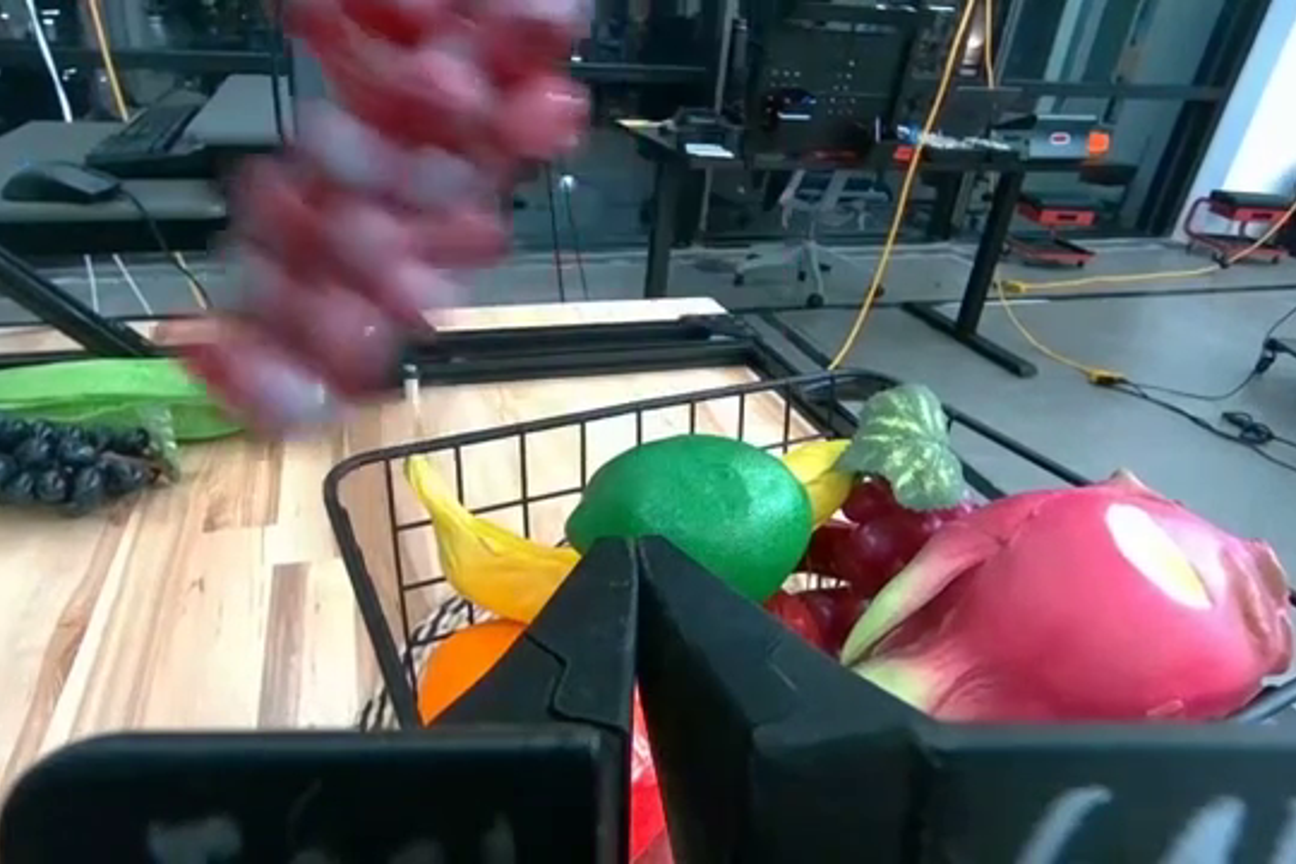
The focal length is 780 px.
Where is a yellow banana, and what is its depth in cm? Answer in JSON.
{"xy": [822, 454], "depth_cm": 32.7}
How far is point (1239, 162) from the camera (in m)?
3.856
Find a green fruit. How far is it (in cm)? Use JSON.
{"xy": [699, 490], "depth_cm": 25.1}
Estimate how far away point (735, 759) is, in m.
0.062
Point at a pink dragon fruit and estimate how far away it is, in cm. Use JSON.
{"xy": [1076, 608], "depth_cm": 21.8}
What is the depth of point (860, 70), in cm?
212.7
